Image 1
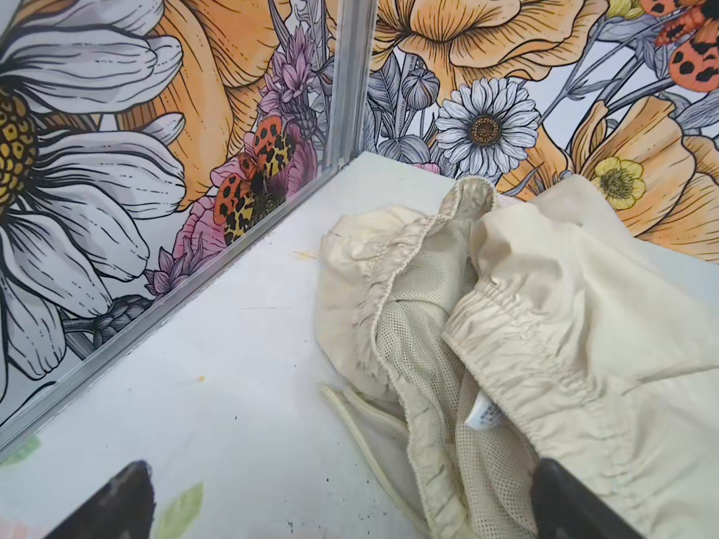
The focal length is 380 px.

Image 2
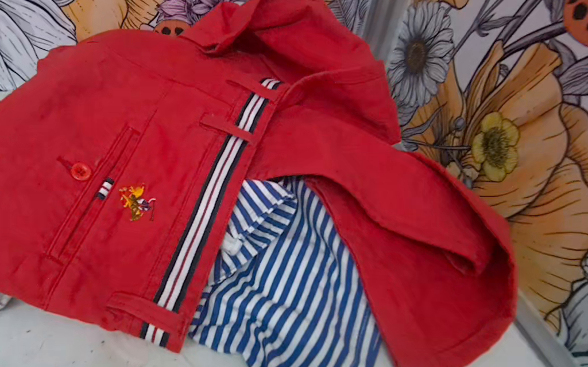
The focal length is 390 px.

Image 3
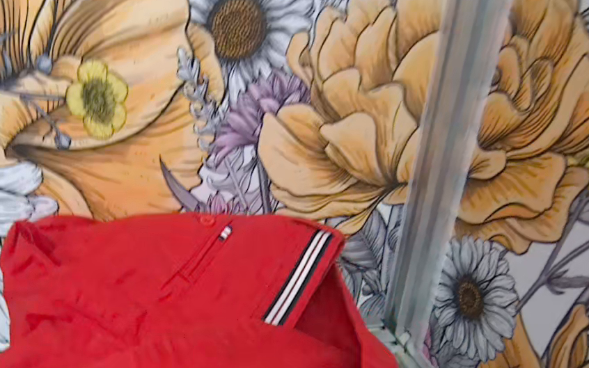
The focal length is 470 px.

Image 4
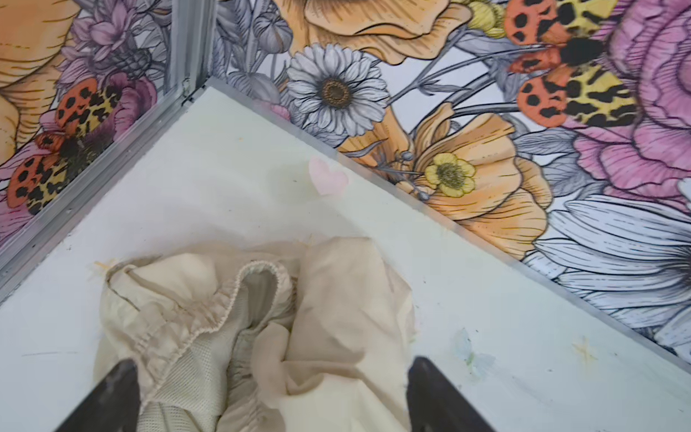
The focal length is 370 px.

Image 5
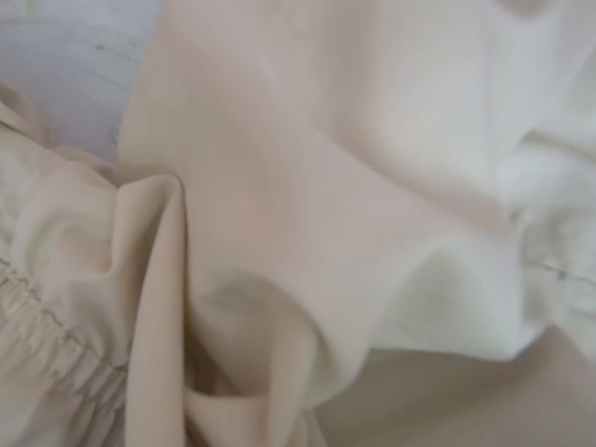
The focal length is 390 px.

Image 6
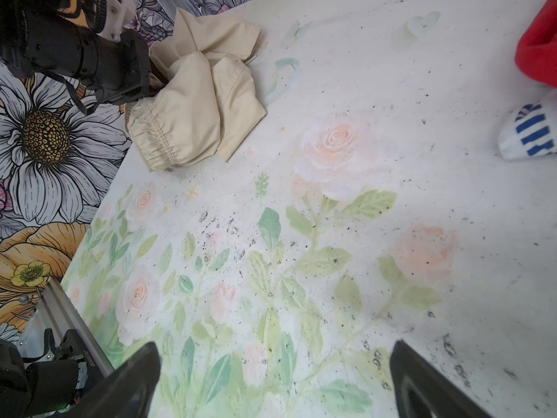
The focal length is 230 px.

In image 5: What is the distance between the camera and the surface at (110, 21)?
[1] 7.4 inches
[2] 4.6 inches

2

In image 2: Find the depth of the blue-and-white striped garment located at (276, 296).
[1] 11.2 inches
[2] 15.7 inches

1

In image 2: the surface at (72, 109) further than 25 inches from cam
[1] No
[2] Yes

1

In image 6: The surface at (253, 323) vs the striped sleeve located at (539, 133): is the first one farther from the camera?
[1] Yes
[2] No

1

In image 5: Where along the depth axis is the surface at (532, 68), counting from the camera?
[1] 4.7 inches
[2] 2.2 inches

1

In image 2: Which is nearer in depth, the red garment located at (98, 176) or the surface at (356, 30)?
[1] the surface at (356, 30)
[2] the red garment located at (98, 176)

2

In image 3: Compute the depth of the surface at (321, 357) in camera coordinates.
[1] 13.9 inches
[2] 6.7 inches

1

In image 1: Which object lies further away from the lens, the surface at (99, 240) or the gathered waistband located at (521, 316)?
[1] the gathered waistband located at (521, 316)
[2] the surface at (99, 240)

2

